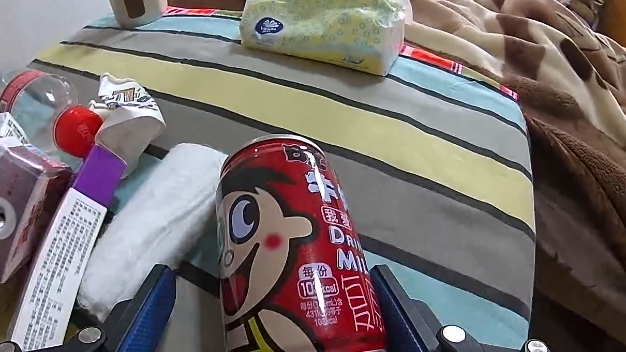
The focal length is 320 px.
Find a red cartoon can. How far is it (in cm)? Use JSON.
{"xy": [296, 289], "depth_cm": 8.4}
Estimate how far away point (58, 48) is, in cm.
35.6
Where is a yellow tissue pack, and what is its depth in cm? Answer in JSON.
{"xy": [336, 18], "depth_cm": 22.6}
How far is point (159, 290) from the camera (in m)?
0.10
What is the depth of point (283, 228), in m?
0.10
